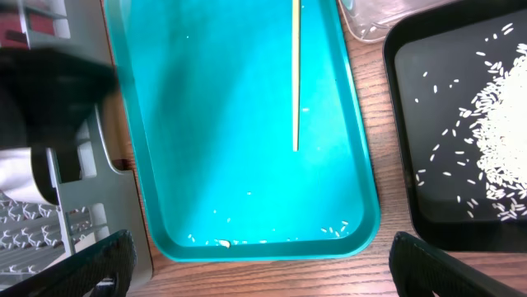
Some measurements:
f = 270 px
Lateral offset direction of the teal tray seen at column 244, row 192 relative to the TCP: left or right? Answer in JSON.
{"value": "left"}

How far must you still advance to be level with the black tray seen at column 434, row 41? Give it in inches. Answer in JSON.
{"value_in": 7.0}

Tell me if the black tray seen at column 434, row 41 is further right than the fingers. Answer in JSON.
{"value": true}

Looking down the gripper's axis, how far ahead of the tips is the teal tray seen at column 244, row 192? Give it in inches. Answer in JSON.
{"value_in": 7.8}

